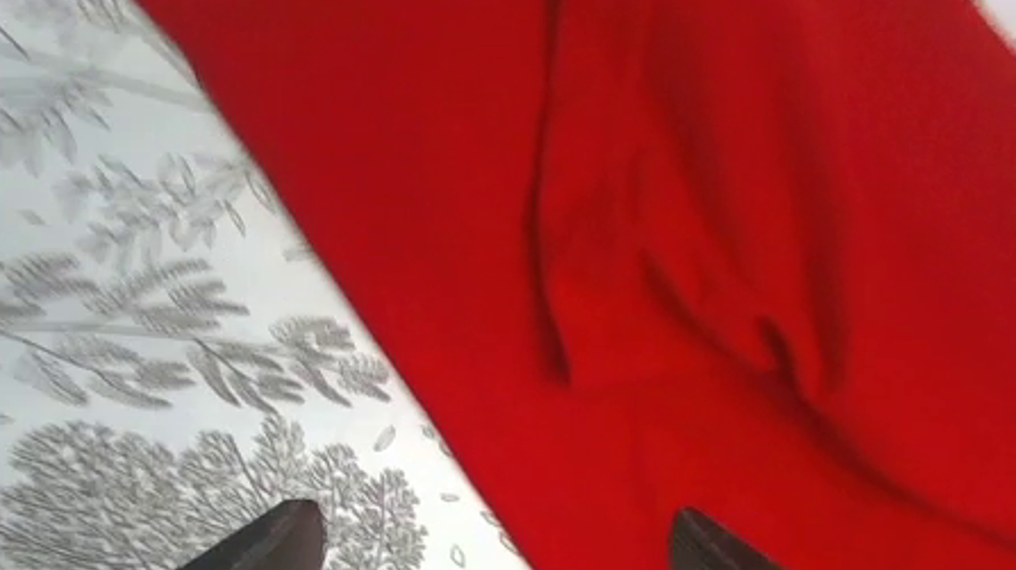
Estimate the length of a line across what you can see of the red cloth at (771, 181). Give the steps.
Physical size ≈ 19.6 cm
Endpoints: (432, 419), (991, 29)
Apparent size = √((991 - 432)² + (419 - 29)²) = 682 px
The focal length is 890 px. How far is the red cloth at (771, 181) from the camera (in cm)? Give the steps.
Depth = focal length × physical size / apparent size = 890 × 19.6 / 682 = 25.6 cm
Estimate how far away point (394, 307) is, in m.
0.224
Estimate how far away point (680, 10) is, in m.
0.214
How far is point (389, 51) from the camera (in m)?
0.206
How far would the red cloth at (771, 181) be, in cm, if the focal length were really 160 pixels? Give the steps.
Depth = focal length × physical size / apparent size = 160 × 19.6 / 682 = 4.6 cm
